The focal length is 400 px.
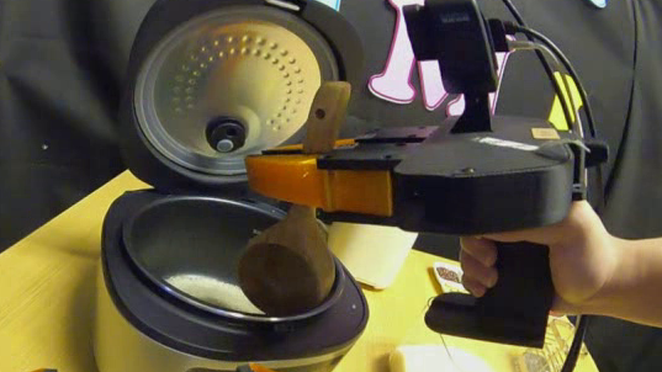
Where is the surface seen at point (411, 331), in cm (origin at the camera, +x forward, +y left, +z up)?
(58.7, -14.8, -24.8)

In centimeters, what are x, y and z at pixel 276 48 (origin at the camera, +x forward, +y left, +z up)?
(35.2, 4.1, 14.5)

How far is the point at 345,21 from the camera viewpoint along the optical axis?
13.43 inches

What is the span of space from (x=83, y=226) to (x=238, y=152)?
0.322 metres

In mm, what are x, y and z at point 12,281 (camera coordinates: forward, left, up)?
(339, 362, -134)

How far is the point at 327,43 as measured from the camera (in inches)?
14.05

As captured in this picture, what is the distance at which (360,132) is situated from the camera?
35.13 inches

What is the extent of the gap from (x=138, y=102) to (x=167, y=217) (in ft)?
0.444

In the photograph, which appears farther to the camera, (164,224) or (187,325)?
(164,224)

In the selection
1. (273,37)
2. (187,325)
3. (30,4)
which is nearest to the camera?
(187,325)

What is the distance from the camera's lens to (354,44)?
0.362 metres

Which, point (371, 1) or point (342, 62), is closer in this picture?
point (342, 62)

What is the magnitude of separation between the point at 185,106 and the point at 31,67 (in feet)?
2.076

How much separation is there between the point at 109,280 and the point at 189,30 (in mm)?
245

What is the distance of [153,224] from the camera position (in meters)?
0.352

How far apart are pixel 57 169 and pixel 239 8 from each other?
754mm

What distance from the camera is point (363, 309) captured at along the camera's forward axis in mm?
334

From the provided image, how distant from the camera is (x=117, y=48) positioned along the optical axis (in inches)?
28.46

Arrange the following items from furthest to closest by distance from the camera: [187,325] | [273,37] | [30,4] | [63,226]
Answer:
[30,4], [63,226], [273,37], [187,325]

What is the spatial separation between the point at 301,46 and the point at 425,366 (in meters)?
0.440

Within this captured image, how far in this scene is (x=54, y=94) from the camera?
2.314 ft

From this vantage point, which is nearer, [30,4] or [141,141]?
[141,141]

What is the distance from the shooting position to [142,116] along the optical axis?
1.099 ft
